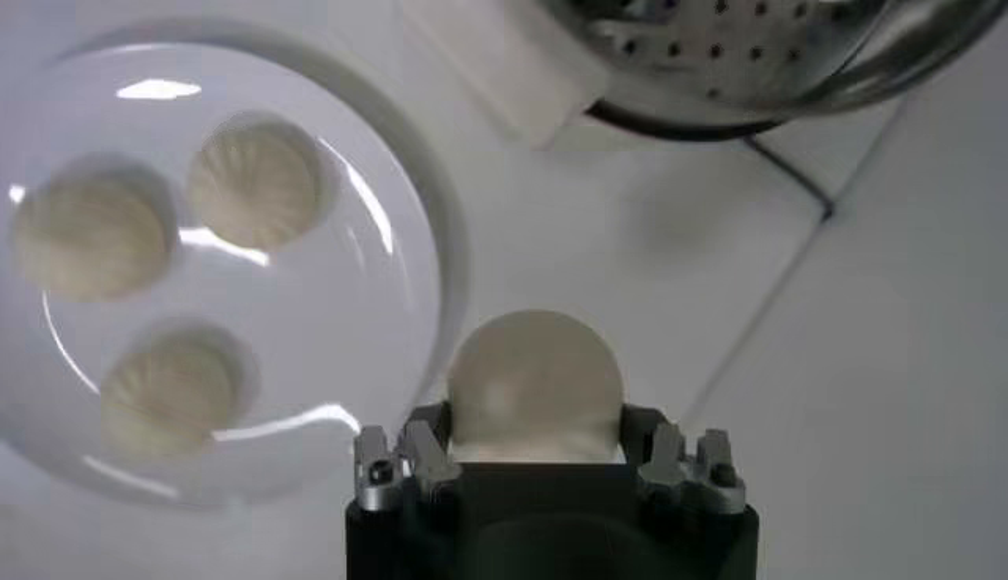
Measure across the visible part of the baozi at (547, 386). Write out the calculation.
True span ≈ 7.7 cm
Edges: (448, 386), (622, 386)
Span in the image = 622 − 448 = 174 px
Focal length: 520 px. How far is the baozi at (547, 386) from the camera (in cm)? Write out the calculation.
Distance from the camera = focal length × true span / span in the image = 520 × 7.7 / 174 = 23.0 cm
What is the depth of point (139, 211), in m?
0.370
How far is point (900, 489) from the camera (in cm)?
60.3
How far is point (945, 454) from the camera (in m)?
0.609
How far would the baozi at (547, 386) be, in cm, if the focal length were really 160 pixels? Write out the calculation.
Distance from the camera = focal length × true span / span in the image = 160 × 7.7 / 174 = 7.1 cm
